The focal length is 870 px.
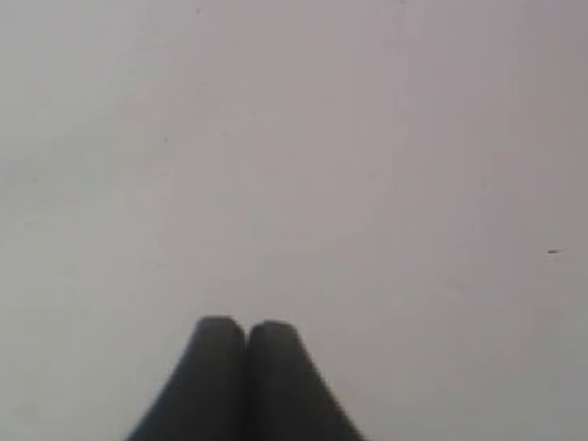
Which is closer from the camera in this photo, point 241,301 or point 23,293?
point 241,301

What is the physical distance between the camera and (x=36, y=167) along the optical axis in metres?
0.396

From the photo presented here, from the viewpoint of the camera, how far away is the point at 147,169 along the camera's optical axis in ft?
1.295

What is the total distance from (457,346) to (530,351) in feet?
0.091

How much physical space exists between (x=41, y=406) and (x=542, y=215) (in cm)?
22.1

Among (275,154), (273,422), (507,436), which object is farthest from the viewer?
(275,154)

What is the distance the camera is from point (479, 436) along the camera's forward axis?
13.36 inches

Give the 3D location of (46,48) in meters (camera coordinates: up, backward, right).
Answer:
(0.086, -0.427, -0.124)

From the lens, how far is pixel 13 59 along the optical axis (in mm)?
425

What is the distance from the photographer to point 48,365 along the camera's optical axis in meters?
0.355

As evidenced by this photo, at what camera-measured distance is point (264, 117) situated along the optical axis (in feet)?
1.332

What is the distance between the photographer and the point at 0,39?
0.430 metres

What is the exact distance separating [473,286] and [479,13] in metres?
0.145

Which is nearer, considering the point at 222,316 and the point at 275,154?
the point at 222,316

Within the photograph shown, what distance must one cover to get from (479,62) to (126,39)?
0.567 ft

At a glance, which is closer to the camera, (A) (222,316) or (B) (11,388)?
(A) (222,316)

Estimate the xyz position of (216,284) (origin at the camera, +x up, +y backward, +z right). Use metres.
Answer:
(-0.027, -0.369, -0.033)

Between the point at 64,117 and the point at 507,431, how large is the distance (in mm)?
237

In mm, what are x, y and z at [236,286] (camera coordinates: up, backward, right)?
(-27, -369, -24)

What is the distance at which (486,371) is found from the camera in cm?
35.1

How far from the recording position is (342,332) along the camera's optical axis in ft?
1.177

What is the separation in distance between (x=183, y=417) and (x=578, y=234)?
0.318m

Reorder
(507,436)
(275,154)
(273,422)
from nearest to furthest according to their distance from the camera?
(273,422) → (507,436) → (275,154)
